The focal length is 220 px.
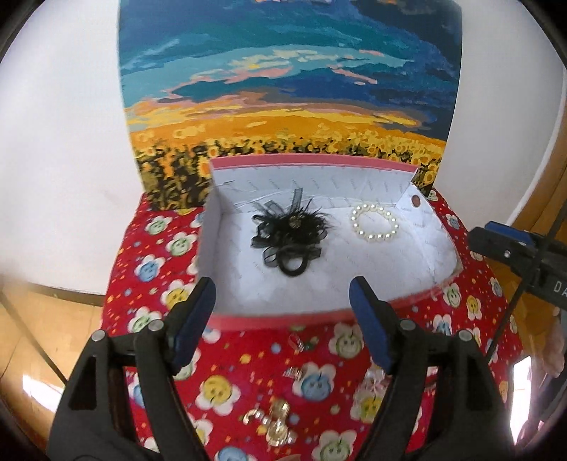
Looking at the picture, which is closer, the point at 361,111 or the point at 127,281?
the point at 127,281

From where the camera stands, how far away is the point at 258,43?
0.580ft

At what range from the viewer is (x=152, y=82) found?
18.2 cm

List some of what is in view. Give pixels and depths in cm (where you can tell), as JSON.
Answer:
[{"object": "red smiley-flower cloth", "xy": [149, 269], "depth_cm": 22.7}, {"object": "black feathered hair clip", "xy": [289, 233], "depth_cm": 22.6}, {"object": "pearl bracelet", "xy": [375, 226]}]

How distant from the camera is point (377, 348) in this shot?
70 millimetres

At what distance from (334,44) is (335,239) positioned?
0.243 meters

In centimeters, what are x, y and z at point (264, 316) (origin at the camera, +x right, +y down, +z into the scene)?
(-1.1, 6.8, 15.4)

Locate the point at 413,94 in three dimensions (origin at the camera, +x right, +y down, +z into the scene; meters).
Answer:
(0.190, -0.187, 0.223)

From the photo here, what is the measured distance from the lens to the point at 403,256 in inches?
9.80

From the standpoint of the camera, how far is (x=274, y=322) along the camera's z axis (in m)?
0.169

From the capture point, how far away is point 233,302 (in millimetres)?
207

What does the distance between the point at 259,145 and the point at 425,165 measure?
280mm

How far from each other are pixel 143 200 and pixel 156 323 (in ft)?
1.048

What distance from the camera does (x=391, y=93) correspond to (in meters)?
0.224

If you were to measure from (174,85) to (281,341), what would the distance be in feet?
0.978

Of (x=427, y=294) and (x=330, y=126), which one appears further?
(x=330, y=126)

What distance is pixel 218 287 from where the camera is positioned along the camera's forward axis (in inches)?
8.52

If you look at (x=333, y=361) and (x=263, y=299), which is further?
(x=263, y=299)
